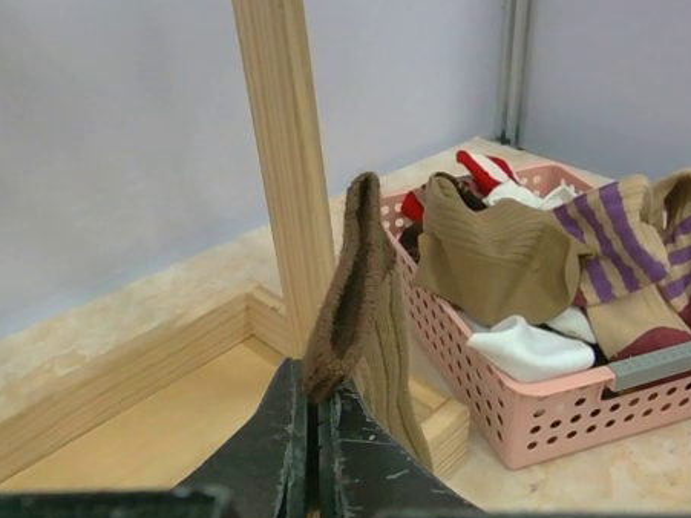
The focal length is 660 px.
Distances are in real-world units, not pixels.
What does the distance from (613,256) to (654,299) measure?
57mm

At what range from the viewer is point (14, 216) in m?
0.601

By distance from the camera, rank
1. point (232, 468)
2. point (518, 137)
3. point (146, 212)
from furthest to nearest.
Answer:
point (518, 137)
point (146, 212)
point (232, 468)

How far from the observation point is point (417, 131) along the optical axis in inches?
35.42

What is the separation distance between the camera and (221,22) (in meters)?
0.670

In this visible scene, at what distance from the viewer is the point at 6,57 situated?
55.3cm

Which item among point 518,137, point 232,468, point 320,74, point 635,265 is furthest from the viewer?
point 518,137

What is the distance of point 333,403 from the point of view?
4.56 inches

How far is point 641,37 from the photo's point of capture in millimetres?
817

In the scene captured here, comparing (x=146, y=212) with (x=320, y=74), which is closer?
(x=146, y=212)

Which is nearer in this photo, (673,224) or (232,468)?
(232,468)

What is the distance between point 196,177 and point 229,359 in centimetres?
24.1

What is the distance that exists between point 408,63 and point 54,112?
44.0cm

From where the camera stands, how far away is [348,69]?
78.9cm

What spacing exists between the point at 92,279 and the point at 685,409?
545 mm

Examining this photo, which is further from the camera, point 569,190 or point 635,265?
point 569,190

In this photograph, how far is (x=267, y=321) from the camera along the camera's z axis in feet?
1.803

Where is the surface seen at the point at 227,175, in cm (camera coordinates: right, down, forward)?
(-13.2, -9.2, 73.5)

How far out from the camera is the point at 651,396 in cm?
44.0

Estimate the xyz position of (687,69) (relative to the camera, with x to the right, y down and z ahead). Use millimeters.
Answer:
(392, -217, 787)

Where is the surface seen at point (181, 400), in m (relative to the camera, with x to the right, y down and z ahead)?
(-0.130, 0.112, 0.513)

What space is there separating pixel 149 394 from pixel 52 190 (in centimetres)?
23.2

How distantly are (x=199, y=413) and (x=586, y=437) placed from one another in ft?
0.915
